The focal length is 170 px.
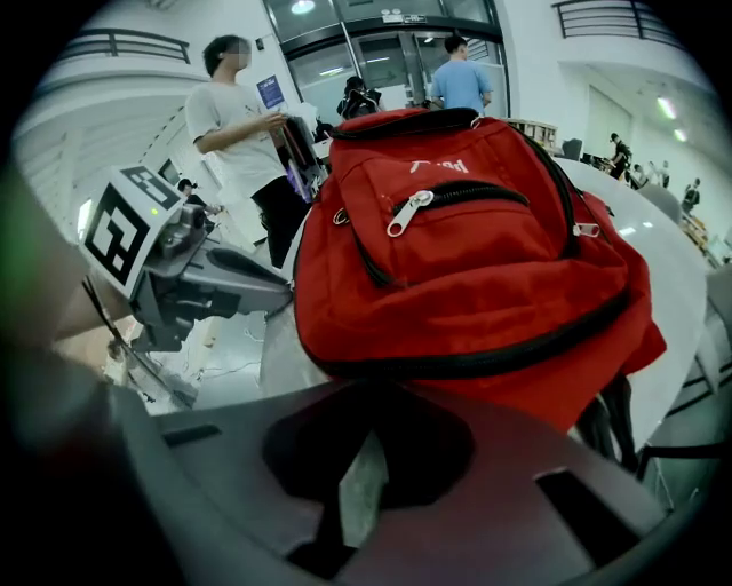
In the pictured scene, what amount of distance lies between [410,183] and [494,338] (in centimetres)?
13.2

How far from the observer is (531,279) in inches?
3.73

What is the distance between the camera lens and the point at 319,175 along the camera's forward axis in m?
2.155

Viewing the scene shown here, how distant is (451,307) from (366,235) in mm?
88

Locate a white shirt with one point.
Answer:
[235,160]

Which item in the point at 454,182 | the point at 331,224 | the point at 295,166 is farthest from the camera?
the point at 295,166

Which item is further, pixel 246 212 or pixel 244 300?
pixel 246 212

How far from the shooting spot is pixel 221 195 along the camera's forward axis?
1.815 m

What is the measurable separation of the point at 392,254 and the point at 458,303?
57mm

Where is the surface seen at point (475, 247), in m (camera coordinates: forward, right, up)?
(0.107, 0.071, 0.030)

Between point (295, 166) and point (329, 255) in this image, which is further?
point (295, 166)

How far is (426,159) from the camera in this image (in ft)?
0.563

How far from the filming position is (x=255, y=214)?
2.141 m

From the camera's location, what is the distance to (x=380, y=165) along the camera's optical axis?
15.1 cm

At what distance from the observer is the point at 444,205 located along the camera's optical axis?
0.115 meters

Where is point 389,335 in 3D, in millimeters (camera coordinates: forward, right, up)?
(105, 11, -27)

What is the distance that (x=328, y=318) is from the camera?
0.406 feet
